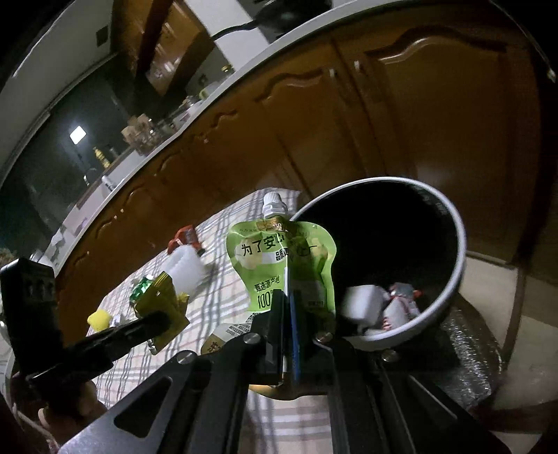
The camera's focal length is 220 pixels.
**Tell me the depth offset from the surface at x=403, y=373 to the surface at x=304, y=94.**
468 mm.

**Tell me the depth offset from the surface at x=193, y=258 to the surface at x=455, y=169.**
85 mm.

**Tell me the depth offset from the wrapper at x=164, y=304 to the surface at x=376, y=112.**
304 mm.

**Tell me the depth offset from the surface at x=213, y=88 to the surface at x=141, y=109.**
355 mm.

**I need to know if the green spouted drink pouch at x=283, y=258 is closer than 230 mm to the camera. (yes/no)**
Yes.

**how far is it the green spouted drink pouch at x=283, y=258 to the wrapper at x=164, y=304**
97 mm.

**Please compute the straight-line distance between the surface at x=213, y=88 and the surface at x=141, y=109.**
1059 mm.

